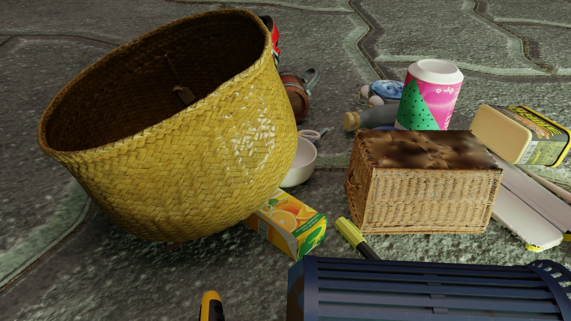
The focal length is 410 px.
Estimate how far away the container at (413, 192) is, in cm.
59.3
